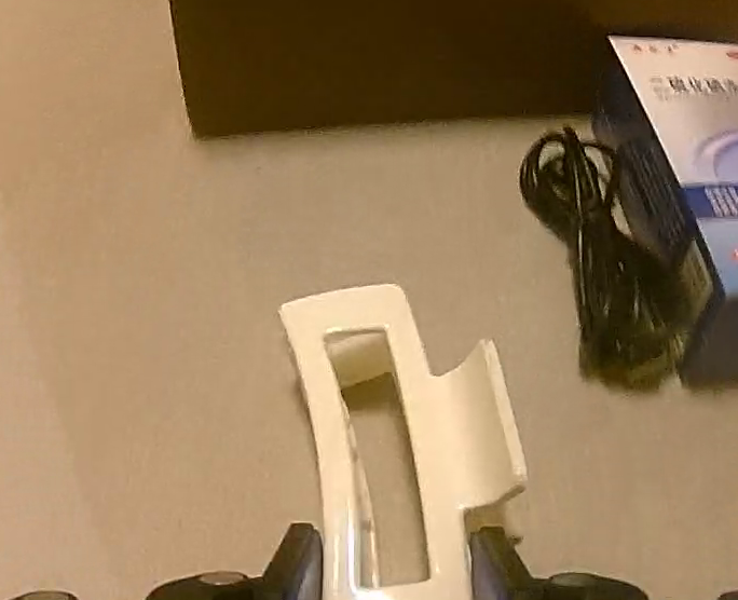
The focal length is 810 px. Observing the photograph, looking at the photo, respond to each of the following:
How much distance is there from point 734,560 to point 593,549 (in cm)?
3.8

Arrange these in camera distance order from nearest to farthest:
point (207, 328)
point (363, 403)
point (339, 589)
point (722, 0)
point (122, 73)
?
1. point (339, 589)
2. point (363, 403)
3. point (207, 328)
4. point (722, 0)
5. point (122, 73)

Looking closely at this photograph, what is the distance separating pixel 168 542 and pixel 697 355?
0.146 metres

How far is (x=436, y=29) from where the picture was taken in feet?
0.840

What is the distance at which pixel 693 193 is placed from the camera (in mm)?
208

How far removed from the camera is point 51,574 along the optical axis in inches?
7.07

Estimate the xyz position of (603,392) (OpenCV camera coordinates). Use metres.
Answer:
(0.064, 0.025, 0.214)

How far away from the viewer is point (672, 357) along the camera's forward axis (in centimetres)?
21.4

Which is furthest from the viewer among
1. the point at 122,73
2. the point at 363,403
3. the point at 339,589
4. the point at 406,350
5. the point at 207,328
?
the point at 122,73

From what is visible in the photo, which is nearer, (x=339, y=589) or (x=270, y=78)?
(x=339, y=589)

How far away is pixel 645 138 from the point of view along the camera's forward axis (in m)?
0.234

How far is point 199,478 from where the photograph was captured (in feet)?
0.648

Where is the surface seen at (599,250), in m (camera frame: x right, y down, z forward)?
(0.067, -0.015, 0.229)

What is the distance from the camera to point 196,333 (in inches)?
8.91

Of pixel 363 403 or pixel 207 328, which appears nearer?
pixel 363 403

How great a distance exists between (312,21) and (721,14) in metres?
0.145

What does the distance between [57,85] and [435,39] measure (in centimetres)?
15.8

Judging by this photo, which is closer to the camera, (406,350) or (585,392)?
(406,350)

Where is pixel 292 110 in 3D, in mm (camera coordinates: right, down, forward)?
(-27, -66, 275)

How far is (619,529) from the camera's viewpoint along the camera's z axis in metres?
0.187

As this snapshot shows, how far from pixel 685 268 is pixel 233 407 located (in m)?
0.128

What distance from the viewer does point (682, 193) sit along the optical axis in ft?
0.683

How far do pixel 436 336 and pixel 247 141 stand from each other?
10.6cm
